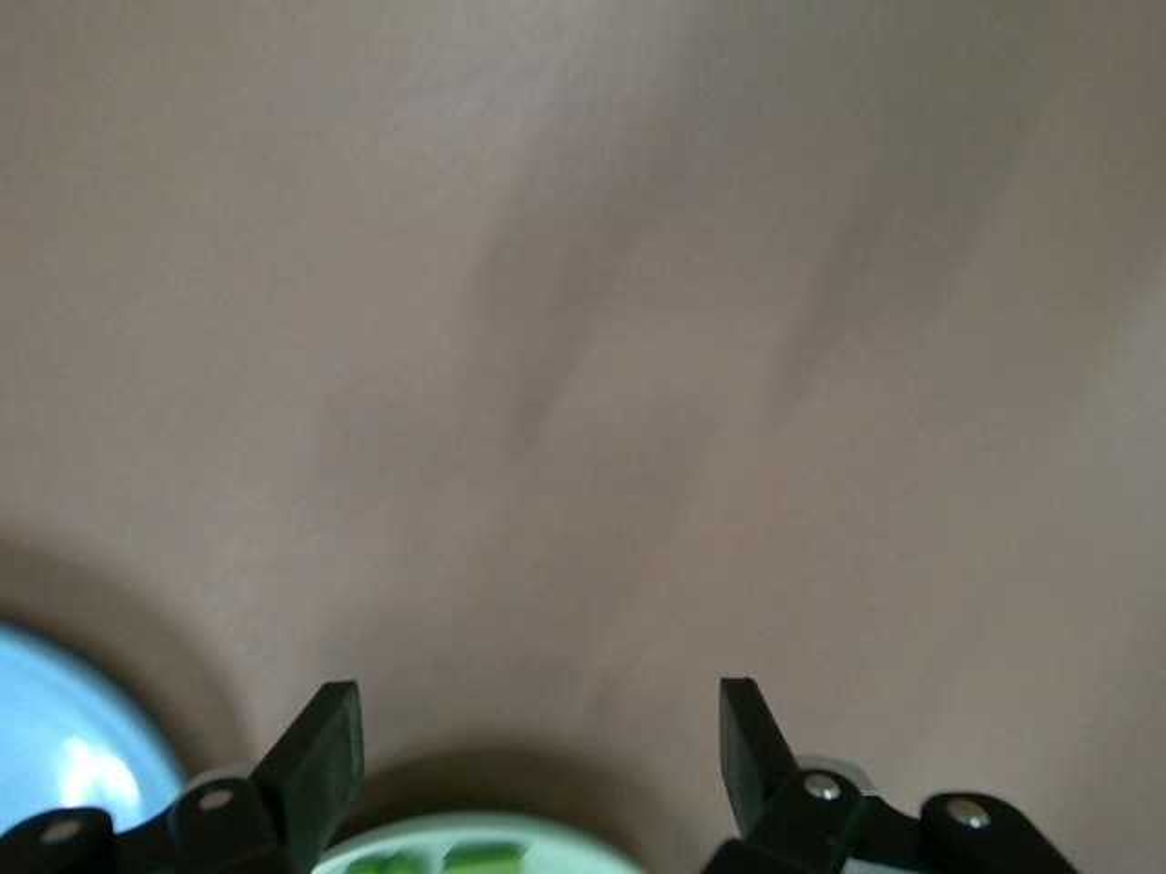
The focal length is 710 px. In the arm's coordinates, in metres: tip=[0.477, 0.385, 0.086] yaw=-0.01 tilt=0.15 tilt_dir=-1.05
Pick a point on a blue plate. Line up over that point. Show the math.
Blue plate: at (79, 745)
Where the gripper would land: (533, 542)
Gap right in the picture ≈ -0.162 m
Gap up in the picture ≈ -0.065 m
Picture right, in the arm's axes = (cos(yaw), sin(yaw)) = (cos(-0.01), sin(-0.01)) = (1.000, -0.010)
Picture up, in the arm's axes = (-sin(yaw), cos(yaw)) = (0.010, 1.000)
Move = gap right · picture right + gap up · picture up = -0.162 · (1.000, -0.010) + (-0.065) · (0.010, 1.000) = (-0.163, -0.063) m
Goal = tip + move = (0.477, 0.385) + (-0.163, -0.063) = (0.314, 0.322) m
Distance to move = √((-0.163)² + (-0.063)²) = 0.175 m
Lined up to begin with (within 0.02 m)? 0.175 ≥ 0.02, so no
